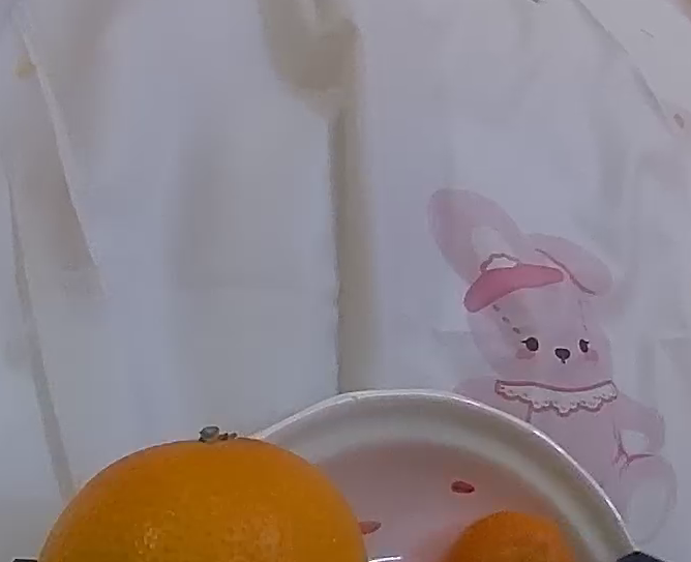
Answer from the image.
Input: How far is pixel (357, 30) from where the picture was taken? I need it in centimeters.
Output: about 26.5 centimeters
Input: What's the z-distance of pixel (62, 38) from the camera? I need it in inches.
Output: about 9.6 inches
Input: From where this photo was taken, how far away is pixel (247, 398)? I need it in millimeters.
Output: about 192 millimeters
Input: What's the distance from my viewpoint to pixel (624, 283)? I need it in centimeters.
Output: about 29.4 centimeters
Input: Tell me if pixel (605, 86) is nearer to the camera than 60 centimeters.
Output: yes
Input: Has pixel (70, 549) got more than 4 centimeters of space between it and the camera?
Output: yes
